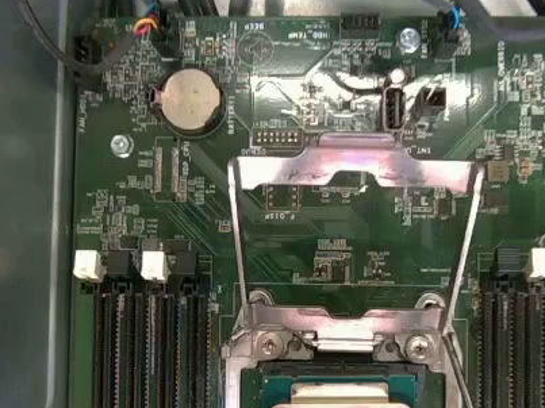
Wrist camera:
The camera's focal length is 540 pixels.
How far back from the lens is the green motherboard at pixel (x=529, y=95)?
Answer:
The depth is 17.3 centimetres.
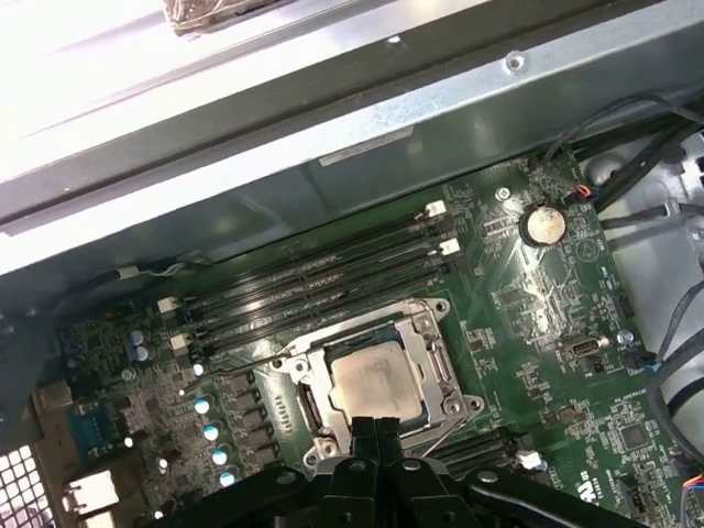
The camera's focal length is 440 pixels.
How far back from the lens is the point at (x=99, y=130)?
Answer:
The depth is 27.1 centimetres.
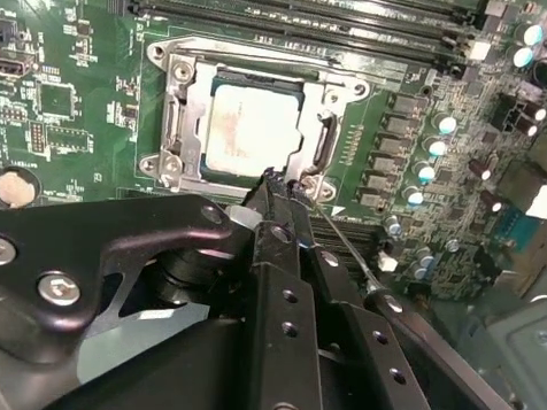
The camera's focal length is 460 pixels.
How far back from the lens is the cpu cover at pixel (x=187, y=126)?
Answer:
The depth is 21.3 centimetres.
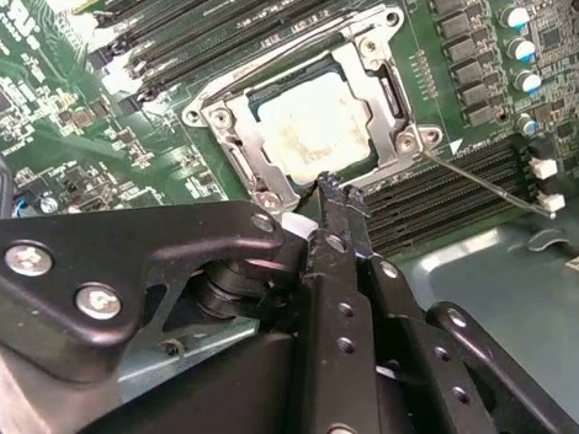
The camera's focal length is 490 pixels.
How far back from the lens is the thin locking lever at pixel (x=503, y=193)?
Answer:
The depth is 23.8 centimetres.
